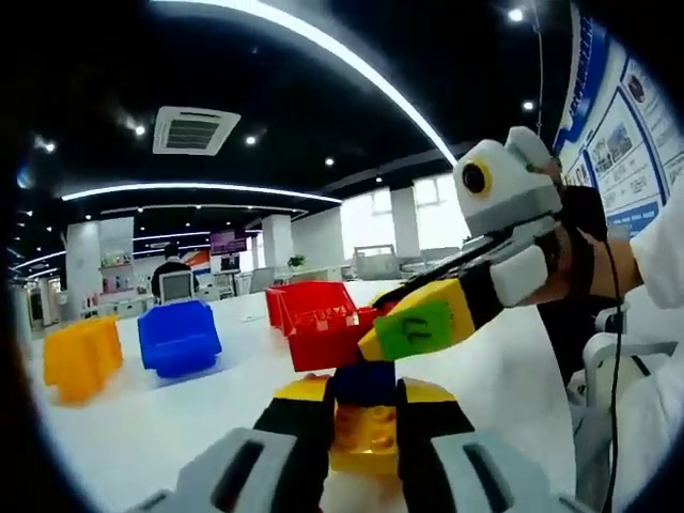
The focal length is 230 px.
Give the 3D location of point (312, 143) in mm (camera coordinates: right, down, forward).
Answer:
(-702, -2062, 3079)

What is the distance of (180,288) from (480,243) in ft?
9.067

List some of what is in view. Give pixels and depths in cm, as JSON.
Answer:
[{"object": "blue block", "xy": [366, 383], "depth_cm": 10.2}, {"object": "yellow block", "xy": [363, 428], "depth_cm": 8.6}]

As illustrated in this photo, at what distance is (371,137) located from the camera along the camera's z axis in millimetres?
3135

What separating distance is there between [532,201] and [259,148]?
3687 mm

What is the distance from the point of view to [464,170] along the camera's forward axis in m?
0.141

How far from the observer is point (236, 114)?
5.194ft

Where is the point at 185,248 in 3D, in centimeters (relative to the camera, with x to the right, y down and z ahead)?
(-479.9, -73.2, 493.5)

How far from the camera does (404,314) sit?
0.262 ft

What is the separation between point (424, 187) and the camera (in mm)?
4527

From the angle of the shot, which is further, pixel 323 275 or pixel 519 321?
pixel 323 275

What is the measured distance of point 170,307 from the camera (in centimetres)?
30.0

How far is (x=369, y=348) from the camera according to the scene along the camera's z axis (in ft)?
0.272

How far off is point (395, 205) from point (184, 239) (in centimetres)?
569.9

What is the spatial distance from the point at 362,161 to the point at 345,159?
369 mm

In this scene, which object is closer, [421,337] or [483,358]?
[421,337]

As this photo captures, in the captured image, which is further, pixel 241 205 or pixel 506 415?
pixel 241 205

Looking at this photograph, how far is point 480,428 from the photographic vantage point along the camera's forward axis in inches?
4.24
